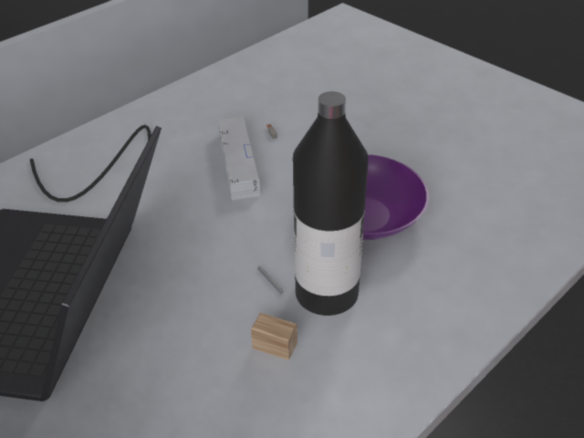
### whether the bottle located at (328, 210) is farther from the viewer than the laptop located at (46, 277)
No

### When you look at this picture and think about how far things are from the camera, which would you say is nearer, the block located at (274, 336) or the surface at (366, 254)?
The block located at (274, 336)

### Figure out whether the surface at (238, 12) or the surface at (92, 319) is nearer the camera.
The surface at (92, 319)

